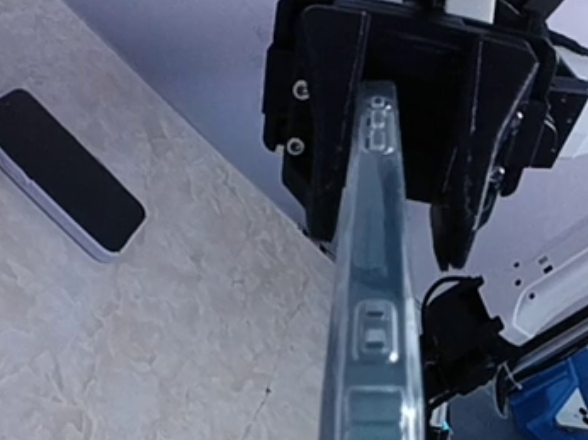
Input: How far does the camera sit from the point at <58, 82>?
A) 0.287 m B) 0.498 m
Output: B) 0.498 m
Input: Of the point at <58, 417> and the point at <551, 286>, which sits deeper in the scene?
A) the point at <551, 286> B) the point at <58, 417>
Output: A) the point at <551, 286>
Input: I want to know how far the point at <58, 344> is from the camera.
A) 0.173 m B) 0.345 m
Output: B) 0.345 m
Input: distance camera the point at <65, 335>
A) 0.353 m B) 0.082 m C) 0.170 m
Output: A) 0.353 m
